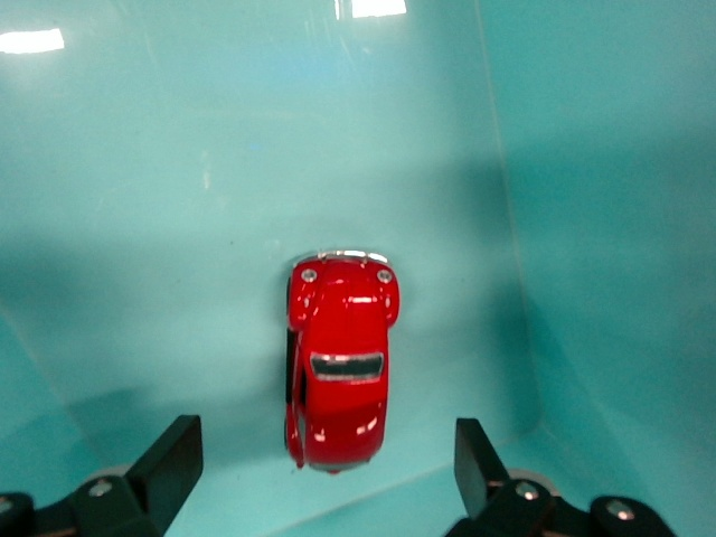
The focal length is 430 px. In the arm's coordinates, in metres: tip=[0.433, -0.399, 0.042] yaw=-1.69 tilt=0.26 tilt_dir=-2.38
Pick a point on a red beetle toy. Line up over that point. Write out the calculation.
Red beetle toy: pixel (340, 369)
Going straight down, the gripper lands at: (328, 411)
Gap right in the picture ≈ 0.005 m
Gap up in the picture ≈ 0.017 m
Picture right, in the arm's axes = (cos(yaw), sin(yaw)) = (cos(-1.69), sin(-1.69)) = (-0.119, -0.993)
Picture up, in the arm's axes = (-sin(yaw), cos(yaw)) = (0.993, -0.119)
Move = gap right · picture right + gap up · picture up = 0.005 · (-0.119, -0.993) + 0.017 · (0.993, -0.119) = (0.016, -0.007) m
Goal = tip + move = (0.433, -0.399) + (0.016, -0.007) = (0.449, -0.406) m
Length of the move = √(0.016² + (-0.007)²) = 0.017 m
Already lined up (within 0.02 m)? 0.017 < 0.02, so yes
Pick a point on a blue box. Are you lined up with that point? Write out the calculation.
Blue box: pixel (167, 169)
Going straight down, the gripper lands at: (328, 411)
Gap right in the picture ≈ -0.056 m
Gap up in the picture ≈ 0.095 m
Picture right, in the arm's axes = (cos(yaw), sin(yaw)) = (cos(-1.69), sin(-1.69)) = (-0.119, -0.993)
Picture up, in the arm's axes = (-sin(yaw), cos(yaw)) = (0.993, -0.119)
Move = gap right · picture right + gap up · picture up = -0.056 · (-0.119, -0.993) + 0.095 · (0.993, -0.119) = (0.101, 0.044) m
Goal = tip + move = (0.433, -0.399) + (0.101, 0.044) = (0.534, -0.355) m
Length of the move = √(0.101² + 0.044²) = 0.110 m
Lined up (within 0.02 m)? 0.110 ≥ 0.02, so no
